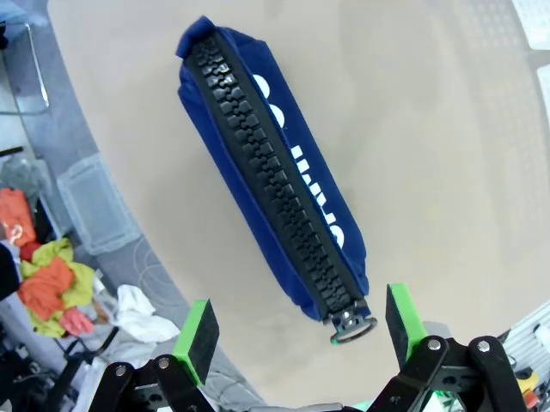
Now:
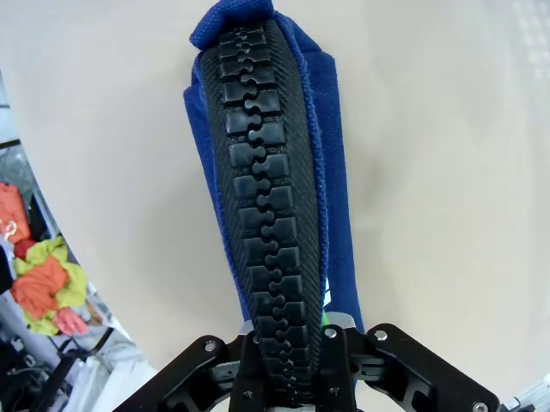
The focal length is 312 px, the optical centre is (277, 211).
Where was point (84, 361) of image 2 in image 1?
[90, 364]
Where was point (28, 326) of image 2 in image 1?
[35, 329]
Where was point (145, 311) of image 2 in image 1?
[182, 242]
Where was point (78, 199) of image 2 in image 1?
[131, 150]
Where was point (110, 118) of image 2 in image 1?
[162, 87]
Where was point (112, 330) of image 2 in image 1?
[117, 329]
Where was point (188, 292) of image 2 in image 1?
[219, 219]
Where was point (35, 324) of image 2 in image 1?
[42, 325]
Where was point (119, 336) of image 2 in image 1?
[125, 334]
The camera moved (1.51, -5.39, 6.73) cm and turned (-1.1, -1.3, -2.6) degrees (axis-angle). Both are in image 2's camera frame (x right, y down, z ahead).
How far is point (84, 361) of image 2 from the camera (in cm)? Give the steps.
Match in image 1: (90, 364)
Lens distortion: too large to triangulate
Estimated depth ≈ 139.5 cm
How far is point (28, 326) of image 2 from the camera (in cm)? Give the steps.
Match in image 1: (35, 329)
Lens distortion: too large to triangulate
Estimated depth ≈ 104.9 cm
